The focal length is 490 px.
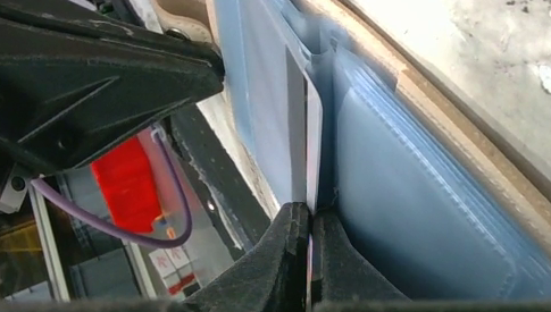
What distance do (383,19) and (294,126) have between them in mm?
47

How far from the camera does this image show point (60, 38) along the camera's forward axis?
17.5 cm

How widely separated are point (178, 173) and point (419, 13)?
414 millimetres

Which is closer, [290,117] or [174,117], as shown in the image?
[290,117]

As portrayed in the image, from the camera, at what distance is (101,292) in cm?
229.9

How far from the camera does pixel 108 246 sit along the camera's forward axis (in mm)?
2441

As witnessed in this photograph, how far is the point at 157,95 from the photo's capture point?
19.2 centimetres

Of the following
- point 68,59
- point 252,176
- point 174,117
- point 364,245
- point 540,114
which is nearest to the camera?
point 540,114

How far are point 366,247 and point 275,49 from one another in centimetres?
5.7

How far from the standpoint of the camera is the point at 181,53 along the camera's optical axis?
0.185m

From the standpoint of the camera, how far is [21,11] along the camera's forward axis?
6.91 inches

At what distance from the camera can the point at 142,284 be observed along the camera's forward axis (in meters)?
2.275

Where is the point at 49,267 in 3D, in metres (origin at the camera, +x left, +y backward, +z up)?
(1.025, -2.379, -0.509)

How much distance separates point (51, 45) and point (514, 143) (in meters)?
0.154

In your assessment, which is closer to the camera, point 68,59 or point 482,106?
point 482,106

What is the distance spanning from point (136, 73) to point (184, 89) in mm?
18

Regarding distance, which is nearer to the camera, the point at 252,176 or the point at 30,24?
the point at 30,24

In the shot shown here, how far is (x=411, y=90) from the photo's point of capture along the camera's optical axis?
0.283 feet

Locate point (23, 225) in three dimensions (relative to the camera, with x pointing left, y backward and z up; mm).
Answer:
(1246, -2602, -344)

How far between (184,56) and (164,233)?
792mm

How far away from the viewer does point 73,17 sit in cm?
18.1

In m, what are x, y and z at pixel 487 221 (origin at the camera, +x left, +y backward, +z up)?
(-0.033, -0.074, -0.010)

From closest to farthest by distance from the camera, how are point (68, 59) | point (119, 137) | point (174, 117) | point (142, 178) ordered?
point (68, 59), point (119, 137), point (174, 117), point (142, 178)
